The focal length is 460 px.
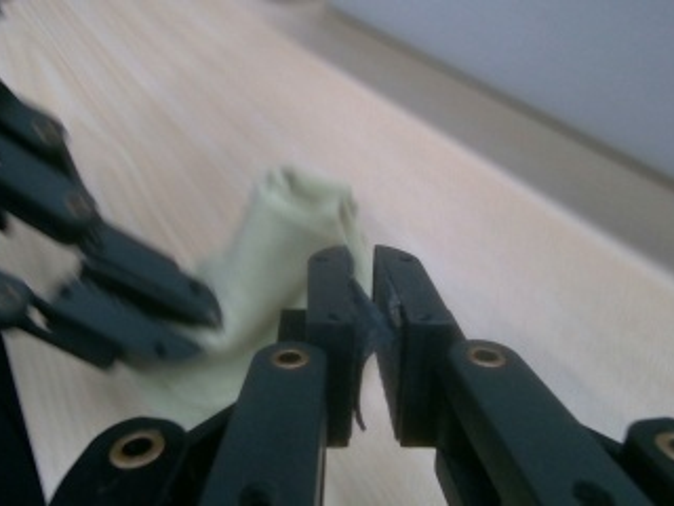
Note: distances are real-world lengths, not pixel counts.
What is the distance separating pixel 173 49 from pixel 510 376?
0.286 meters

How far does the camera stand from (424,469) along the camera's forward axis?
0.418 feet

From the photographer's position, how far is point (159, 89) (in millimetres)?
256

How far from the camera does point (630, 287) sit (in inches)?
5.85

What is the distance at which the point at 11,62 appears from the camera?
30.1 cm

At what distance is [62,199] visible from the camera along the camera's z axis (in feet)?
0.382

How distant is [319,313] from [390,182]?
124 mm

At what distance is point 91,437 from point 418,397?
0.408ft

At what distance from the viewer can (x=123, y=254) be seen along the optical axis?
116 mm

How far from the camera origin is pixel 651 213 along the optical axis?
16.3 cm

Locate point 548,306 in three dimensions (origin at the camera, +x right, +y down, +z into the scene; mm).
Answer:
(68, 17, 149)

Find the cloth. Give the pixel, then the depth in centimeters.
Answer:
(287, 241), 12.6 centimeters

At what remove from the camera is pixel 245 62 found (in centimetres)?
25.7

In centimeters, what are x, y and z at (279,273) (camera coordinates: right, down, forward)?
(-1.6, 0.5, 12.4)

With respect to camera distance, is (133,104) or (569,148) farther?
(133,104)

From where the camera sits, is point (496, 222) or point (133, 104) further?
point (133, 104)

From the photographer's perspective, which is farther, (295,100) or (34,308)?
(295,100)

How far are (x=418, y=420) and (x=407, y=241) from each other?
0.337ft
